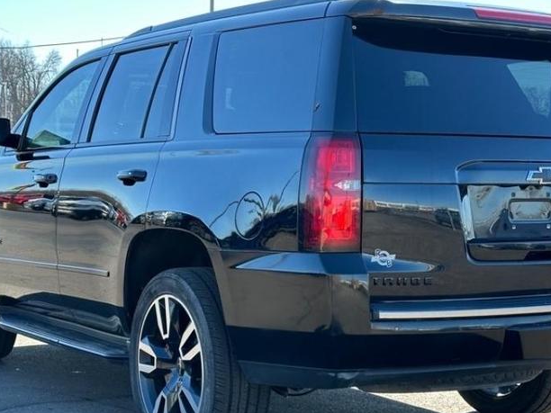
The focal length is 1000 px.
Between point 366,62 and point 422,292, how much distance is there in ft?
3.07

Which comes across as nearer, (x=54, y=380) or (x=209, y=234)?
(x=209, y=234)

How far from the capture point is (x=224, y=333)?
13.9 feet

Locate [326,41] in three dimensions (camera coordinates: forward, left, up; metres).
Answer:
(3.96, -0.20, 0.65)

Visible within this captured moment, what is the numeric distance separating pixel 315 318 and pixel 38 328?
99.6 inches

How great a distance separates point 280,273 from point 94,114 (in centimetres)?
223

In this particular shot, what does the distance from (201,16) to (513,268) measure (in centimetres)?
211

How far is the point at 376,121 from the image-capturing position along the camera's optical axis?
383 cm

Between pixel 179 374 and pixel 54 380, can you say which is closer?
pixel 179 374

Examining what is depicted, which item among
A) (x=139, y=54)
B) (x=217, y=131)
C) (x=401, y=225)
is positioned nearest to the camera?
(x=401, y=225)

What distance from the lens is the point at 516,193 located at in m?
3.94

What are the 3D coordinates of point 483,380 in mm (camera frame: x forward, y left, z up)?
(3898, -823, -689)

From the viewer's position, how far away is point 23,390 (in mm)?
5989

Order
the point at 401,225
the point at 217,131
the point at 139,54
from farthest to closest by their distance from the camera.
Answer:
the point at 139,54
the point at 217,131
the point at 401,225

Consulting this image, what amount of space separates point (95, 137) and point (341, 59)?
206 cm

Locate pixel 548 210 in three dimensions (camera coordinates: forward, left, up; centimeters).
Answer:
(402, -111, -2)

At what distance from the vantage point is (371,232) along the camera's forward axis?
370cm

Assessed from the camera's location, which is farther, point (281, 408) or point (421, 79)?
point (281, 408)

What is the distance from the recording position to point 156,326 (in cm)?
474

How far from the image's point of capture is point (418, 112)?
3.92 meters

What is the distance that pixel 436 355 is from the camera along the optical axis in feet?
12.3

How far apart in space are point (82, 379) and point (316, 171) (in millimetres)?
3216

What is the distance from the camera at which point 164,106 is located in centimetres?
495
